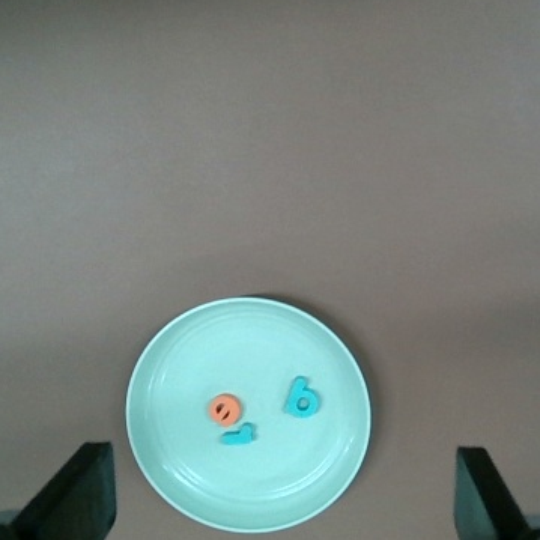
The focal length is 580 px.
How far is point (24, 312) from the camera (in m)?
0.49
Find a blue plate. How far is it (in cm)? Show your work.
Location: (266, 471)
Endpoints: (127, 415), (369, 415)
Span in the image = 369 - 127 = 242 px
Real span ≈ 19.8 cm
Depth = focal length · real span / span in the image = 580 · 19.8 / 242 = 47.5 cm
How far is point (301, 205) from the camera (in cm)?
47.5
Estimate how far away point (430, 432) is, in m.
0.49
